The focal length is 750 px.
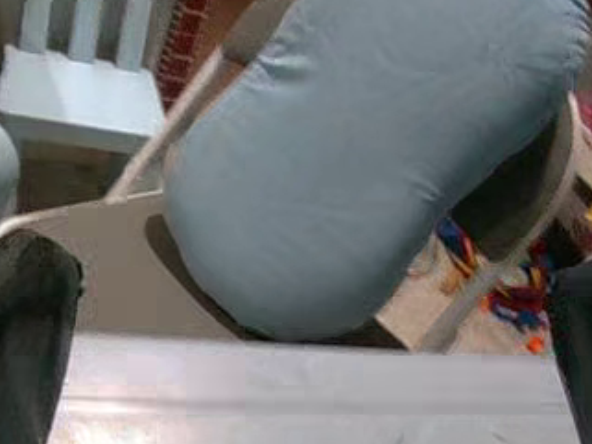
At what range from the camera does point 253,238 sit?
77.1 centimetres

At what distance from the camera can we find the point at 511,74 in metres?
0.709

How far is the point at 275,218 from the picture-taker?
2.515 feet

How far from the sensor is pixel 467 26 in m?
0.732

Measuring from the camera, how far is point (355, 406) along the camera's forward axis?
259 millimetres

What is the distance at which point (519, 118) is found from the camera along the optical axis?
2.333 ft

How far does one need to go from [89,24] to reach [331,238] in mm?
865

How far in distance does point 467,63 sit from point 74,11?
2.956 feet

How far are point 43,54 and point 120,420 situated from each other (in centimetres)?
128.3

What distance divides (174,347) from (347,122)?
541 mm

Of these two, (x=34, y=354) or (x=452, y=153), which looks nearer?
(x=34, y=354)

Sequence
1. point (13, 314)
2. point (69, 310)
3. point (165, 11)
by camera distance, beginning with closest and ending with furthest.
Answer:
point (13, 314), point (69, 310), point (165, 11)

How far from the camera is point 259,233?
2.527ft

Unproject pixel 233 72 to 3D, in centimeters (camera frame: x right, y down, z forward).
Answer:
(-7.6, -17.9, 91.2)

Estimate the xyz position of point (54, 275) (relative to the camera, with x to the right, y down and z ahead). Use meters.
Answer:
(-0.029, 0.006, 0.087)

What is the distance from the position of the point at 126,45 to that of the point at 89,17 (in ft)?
0.279

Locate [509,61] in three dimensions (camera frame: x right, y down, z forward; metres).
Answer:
(0.195, -0.146, 0.712)

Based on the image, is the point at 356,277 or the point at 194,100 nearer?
the point at 356,277

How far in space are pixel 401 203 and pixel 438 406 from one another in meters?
0.461

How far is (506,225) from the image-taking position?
750 mm

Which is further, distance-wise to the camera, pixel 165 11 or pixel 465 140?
pixel 165 11

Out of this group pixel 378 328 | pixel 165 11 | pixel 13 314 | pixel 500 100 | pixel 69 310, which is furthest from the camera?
pixel 165 11

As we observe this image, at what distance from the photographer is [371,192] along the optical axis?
0.737 meters
